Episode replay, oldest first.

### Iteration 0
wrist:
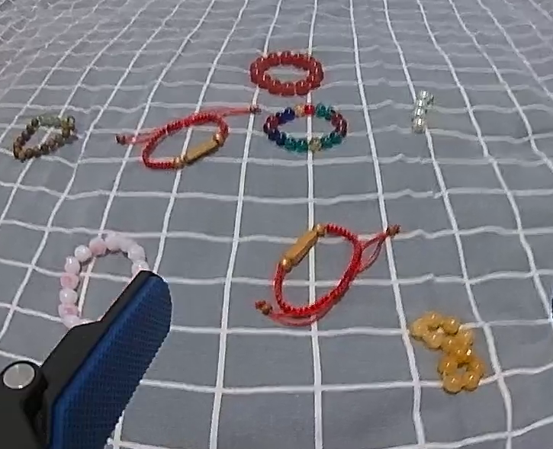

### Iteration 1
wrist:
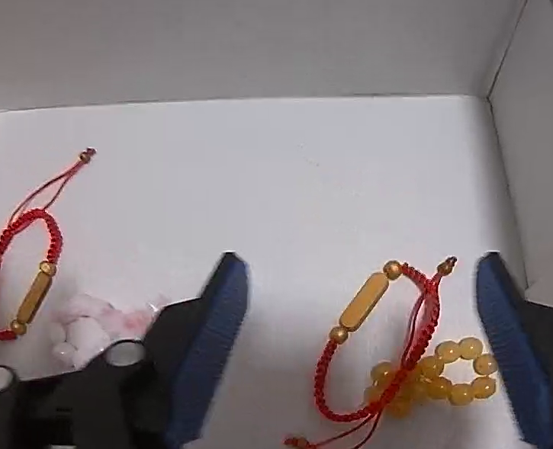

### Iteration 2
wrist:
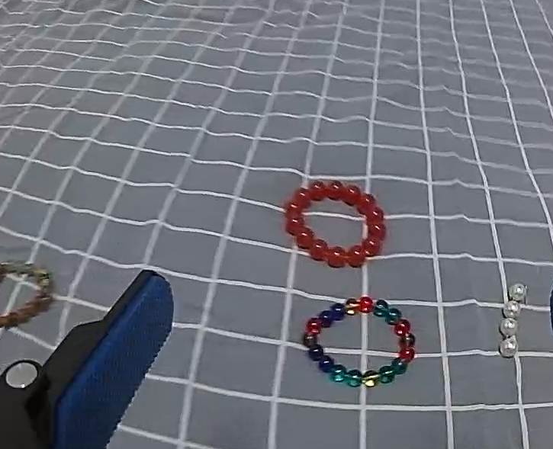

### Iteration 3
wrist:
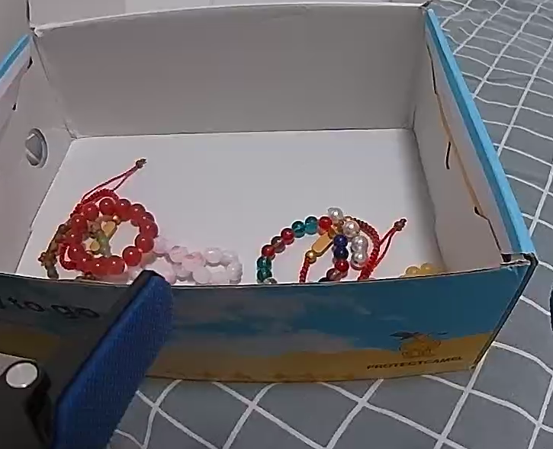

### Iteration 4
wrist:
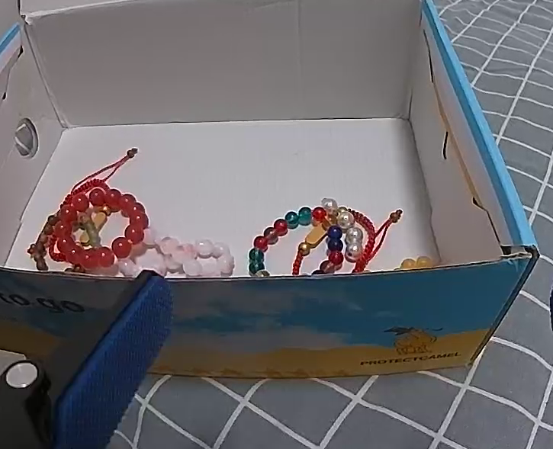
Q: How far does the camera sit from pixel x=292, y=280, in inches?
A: 6.8 inches.
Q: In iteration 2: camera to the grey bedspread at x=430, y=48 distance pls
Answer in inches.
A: 19.8 inches.
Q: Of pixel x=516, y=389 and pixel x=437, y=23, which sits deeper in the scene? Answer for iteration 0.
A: Pixel x=437, y=23.
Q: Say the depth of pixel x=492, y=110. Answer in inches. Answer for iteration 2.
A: 16.9 inches.
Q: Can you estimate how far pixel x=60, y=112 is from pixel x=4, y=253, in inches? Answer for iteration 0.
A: 6.8 inches.
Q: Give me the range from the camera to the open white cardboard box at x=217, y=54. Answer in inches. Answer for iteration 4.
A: 13.9 inches.
